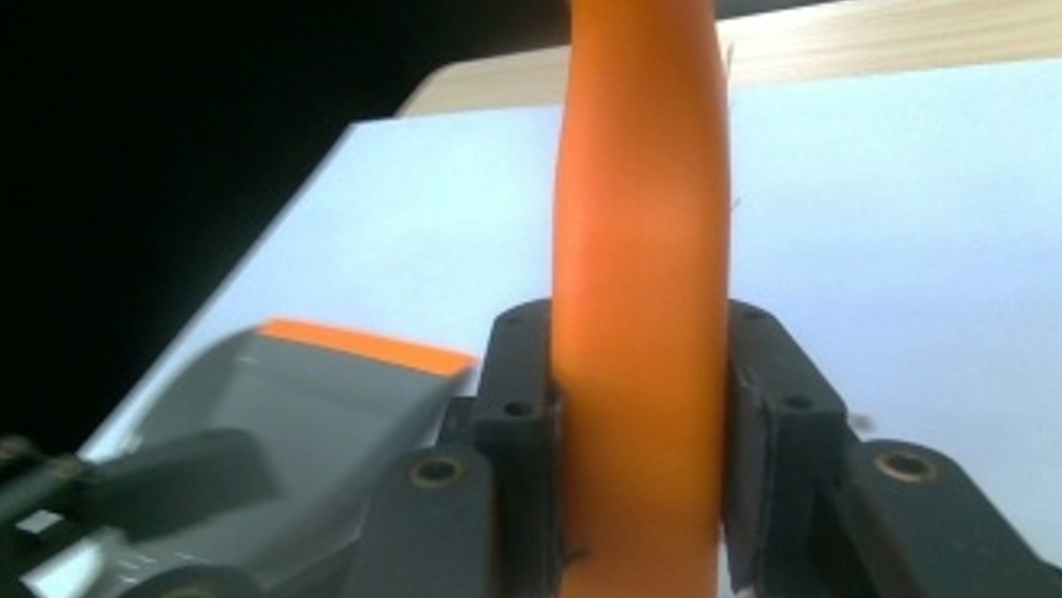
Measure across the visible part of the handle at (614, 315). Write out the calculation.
Actual span ~ 2.0 cm
Endpoints: (553, 315), (725, 315)
Span in the image = 725 - 553 = 172 px
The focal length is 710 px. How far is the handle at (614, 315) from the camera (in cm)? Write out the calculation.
Depth = focal length * actual span / span in the image = 710 * 2.0 / 172 = 8.3 cm
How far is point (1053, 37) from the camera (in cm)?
31.4
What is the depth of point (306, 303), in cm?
42.9
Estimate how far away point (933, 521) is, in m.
0.061
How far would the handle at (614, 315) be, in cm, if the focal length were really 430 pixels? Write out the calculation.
Depth = focal length * actual span / span in the image = 430 * 2.0 / 172 = 5.0 cm
